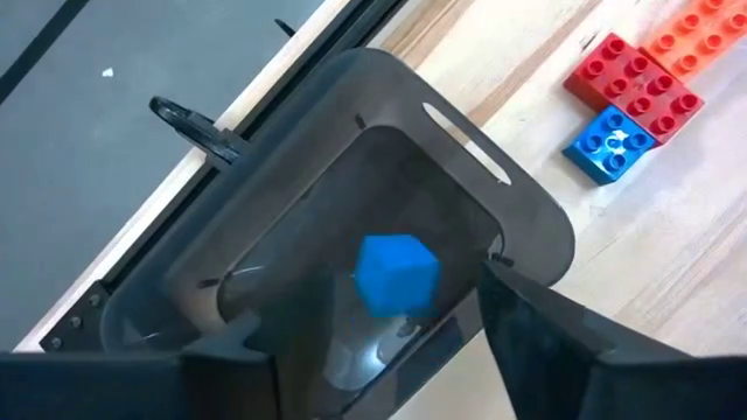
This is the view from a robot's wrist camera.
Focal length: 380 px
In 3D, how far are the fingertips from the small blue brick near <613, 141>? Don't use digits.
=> one hundred seventy millimetres
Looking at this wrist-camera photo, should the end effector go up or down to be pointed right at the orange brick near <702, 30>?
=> up
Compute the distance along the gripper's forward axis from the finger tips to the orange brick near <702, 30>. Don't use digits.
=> one hundred thirty-one millimetres
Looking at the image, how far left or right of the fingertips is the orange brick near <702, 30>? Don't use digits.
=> right one hundred sixty-eight millimetres
